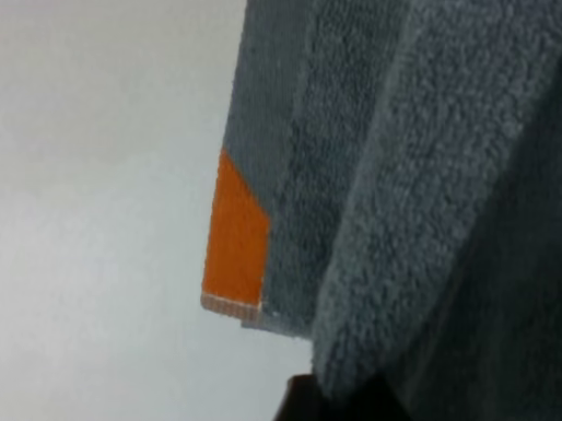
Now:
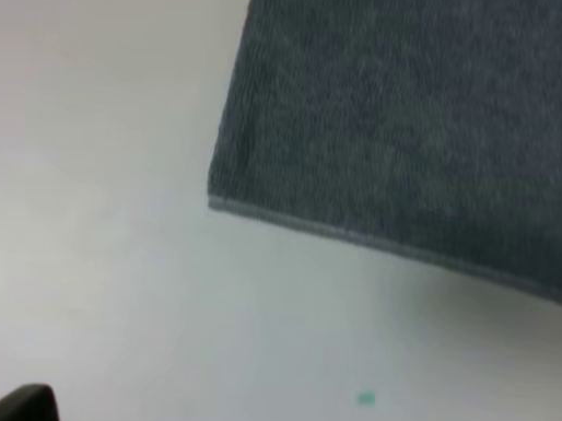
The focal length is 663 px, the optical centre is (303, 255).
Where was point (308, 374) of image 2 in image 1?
out of view
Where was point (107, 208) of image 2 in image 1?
[35, 345]
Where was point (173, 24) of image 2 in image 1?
[88, 92]
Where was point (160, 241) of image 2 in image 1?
[109, 380]
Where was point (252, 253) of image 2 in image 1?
[232, 383]
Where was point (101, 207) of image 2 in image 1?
[26, 344]
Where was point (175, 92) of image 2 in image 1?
[103, 184]
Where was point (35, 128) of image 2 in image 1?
out of view
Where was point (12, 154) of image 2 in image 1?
out of view
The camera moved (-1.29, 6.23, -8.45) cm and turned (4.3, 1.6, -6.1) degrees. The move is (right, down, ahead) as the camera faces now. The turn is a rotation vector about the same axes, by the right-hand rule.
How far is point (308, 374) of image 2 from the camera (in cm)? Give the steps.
Match in image 1: out of view, so can't triangulate
Depth by eye: about 32.4 cm
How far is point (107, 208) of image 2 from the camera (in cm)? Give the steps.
Match in image 1: (35, 345)
Lens distortion: small
With the camera's turn undone = (35, 345) rotated by (-4.3, -1.6, 6.1) degrees = (-1, 367)
Shift in y = 367 - 208 = 159 px
Pixels from centre = 367 - 255 = 112 px
Depth = (focal length * move down - pixels from centre * move ahead) / shift = (663 * 6.23 - 112 * (-8.45)) / 159 = (4130.49 - (-946.4)) / 159 = 5076.89 / 159 = 31.9 cm
